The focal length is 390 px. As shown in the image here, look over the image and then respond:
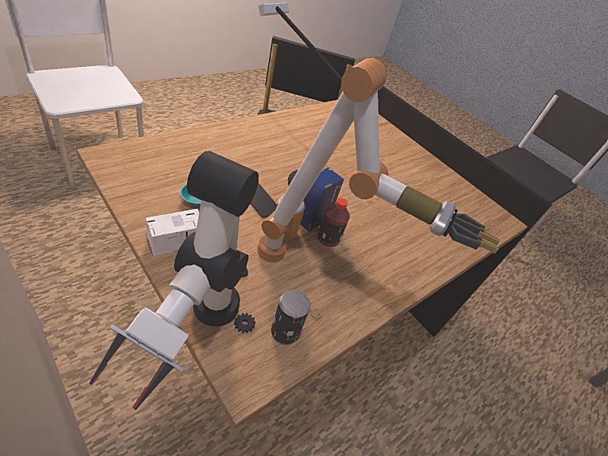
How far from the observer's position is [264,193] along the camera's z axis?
3.934ft

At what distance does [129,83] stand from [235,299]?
168.4 centimetres

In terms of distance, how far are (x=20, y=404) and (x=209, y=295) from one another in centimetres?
36.8

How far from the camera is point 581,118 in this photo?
7.295 feet

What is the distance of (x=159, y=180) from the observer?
1.153 m

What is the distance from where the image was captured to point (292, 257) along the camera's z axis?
105.5 cm

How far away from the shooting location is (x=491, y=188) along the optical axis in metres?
1.445

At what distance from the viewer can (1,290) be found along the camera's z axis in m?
0.778

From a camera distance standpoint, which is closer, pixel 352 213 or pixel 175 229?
pixel 175 229

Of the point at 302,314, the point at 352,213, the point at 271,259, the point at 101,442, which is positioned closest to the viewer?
the point at 302,314

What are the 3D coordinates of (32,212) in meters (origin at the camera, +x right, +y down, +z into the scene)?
(-1.337, -0.077, 1.930)

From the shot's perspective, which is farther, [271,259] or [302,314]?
[271,259]

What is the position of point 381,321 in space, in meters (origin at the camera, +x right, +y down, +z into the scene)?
(0.191, 0.231, 0.971)

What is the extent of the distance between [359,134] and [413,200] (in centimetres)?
15.6

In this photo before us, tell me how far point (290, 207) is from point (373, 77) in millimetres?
357

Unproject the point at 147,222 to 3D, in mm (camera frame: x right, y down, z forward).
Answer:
(-377, -14, 943)

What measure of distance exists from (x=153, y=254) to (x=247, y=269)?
23.0 centimetres

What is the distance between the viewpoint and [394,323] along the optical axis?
1.925m

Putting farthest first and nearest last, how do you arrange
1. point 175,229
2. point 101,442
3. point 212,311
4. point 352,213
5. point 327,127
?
point 101,442, point 352,213, point 175,229, point 212,311, point 327,127

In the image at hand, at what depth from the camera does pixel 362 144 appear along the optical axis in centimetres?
70.7

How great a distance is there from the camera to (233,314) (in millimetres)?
866

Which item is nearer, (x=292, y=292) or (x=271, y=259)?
(x=292, y=292)

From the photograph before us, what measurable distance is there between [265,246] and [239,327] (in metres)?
0.232
